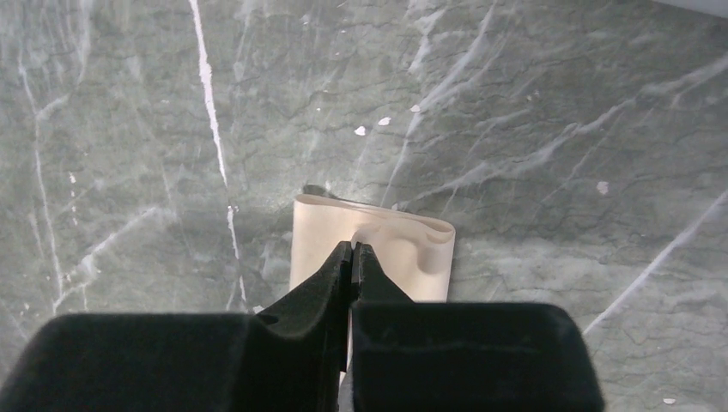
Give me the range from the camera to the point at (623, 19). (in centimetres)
Around 11.4 cm.
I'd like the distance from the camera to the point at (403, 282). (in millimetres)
About 169 mm.
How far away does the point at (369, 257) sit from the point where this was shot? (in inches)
Roughly 5.0 in.
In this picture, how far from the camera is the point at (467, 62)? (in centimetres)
Its depth is about 13.1 cm.
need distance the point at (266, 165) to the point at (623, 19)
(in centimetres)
Roughly 14.3 cm in a straight line.
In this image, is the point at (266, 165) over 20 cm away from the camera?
no
